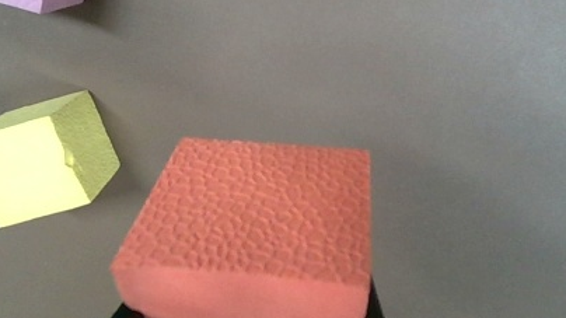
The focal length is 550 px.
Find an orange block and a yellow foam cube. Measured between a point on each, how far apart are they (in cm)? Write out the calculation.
Orange block: at (244, 257), depth ≈ 11.7 cm
Yellow foam cube: at (41, 160), depth ≈ 31.9 cm
Offset in the image plane ≈ 13.7 cm
Depth offset = 31.9 - 11.7 = 20.2 cm
Straight-line distance = √(offset in the image plane² + depth offset²) = √(13.7² + 20.2²) = 24.4 cm
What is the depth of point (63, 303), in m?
0.42
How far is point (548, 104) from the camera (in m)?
0.36
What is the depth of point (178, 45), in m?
0.36
